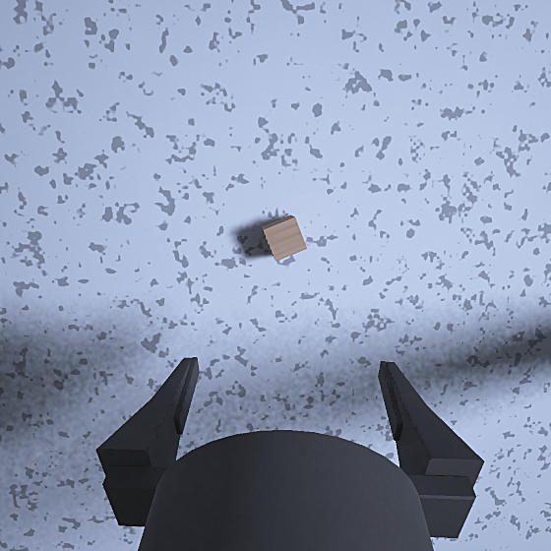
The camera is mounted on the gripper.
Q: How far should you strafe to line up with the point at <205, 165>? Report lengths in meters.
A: 0.049 m left
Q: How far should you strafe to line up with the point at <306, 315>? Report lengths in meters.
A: 0.011 m right
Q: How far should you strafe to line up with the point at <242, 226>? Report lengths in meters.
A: 0.028 m left
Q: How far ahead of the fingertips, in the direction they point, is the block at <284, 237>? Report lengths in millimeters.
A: ~93 mm
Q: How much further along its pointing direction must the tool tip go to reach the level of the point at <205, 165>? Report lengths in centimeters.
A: ~11.8 cm
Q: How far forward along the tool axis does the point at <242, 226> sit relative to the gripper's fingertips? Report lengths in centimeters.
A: ~10.9 cm
